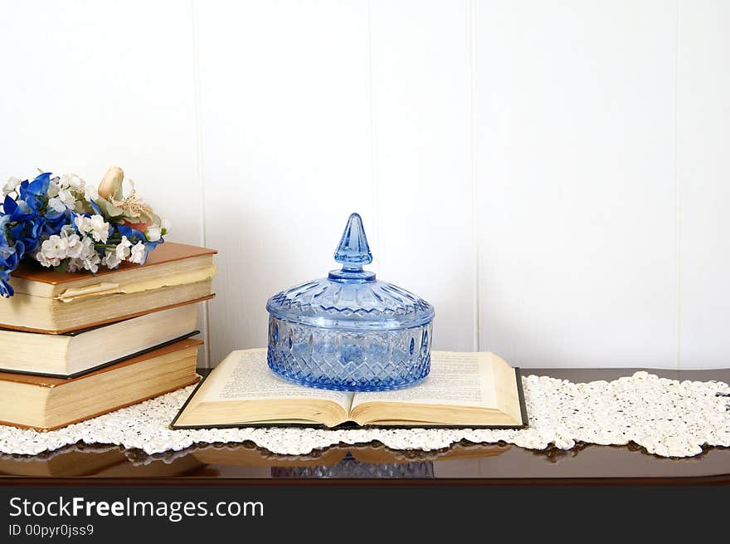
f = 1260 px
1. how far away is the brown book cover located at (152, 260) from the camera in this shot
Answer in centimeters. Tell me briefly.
Looks like 108.6 cm.
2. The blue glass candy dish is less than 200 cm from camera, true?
Yes
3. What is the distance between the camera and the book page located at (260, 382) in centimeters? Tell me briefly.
Approximately 107.3 cm.
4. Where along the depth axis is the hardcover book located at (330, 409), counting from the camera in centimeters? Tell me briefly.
101.0 cm from the camera.
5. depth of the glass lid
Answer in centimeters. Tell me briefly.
The camera is 108.2 cm from the glass lid.
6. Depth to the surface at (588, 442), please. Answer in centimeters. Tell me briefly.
I'd say 97.6 cm.
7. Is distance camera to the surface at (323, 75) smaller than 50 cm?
No
